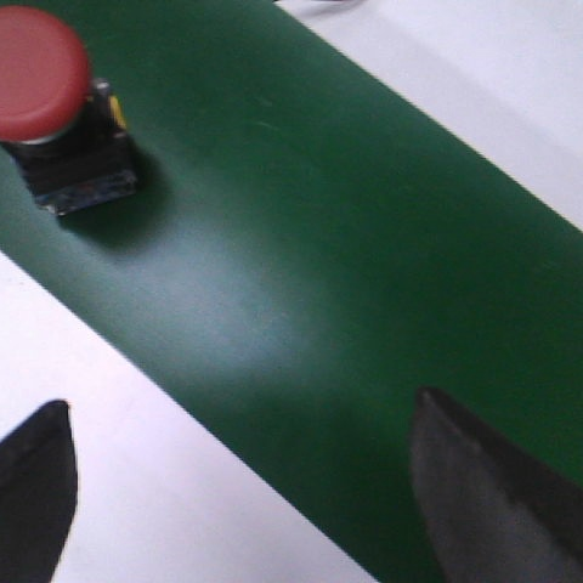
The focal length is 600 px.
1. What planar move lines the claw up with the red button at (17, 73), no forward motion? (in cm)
Left: 5.8 centimeters; up: 6.6 centimeters.
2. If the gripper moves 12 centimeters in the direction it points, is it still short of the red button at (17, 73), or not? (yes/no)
No.
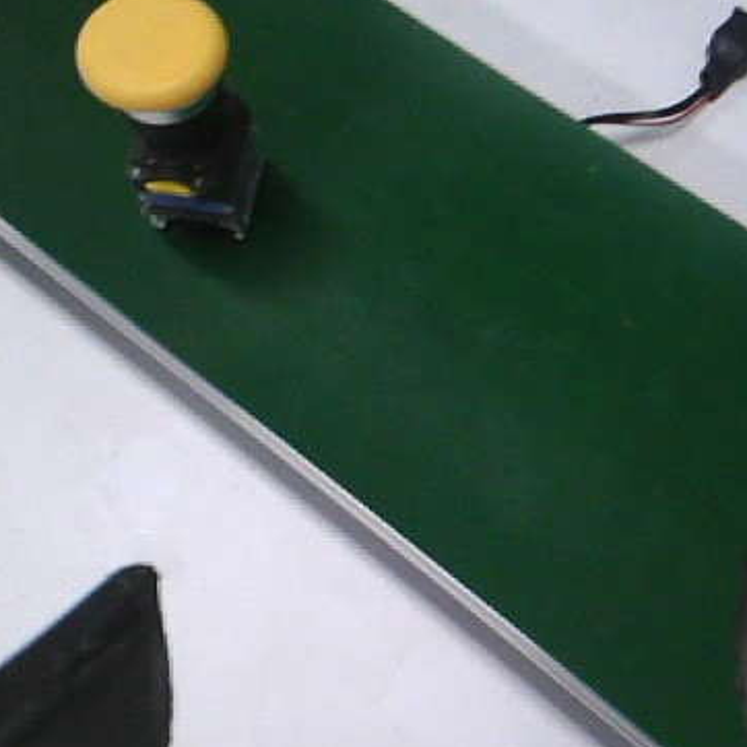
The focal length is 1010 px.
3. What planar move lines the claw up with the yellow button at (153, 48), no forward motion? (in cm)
Left: 7.2 centimeters; up: 5.5 centimeters.
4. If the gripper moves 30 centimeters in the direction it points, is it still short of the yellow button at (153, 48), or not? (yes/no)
No.
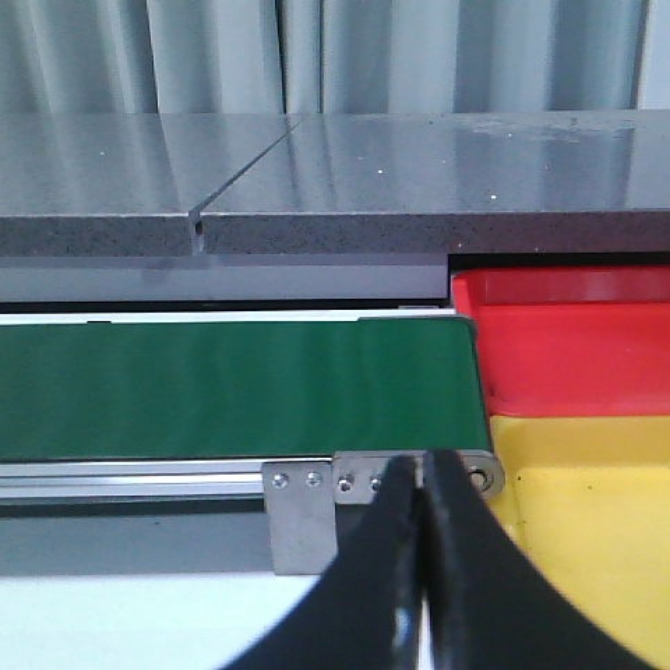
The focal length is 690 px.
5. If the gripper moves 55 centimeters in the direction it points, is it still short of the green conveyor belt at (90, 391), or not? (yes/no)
No.
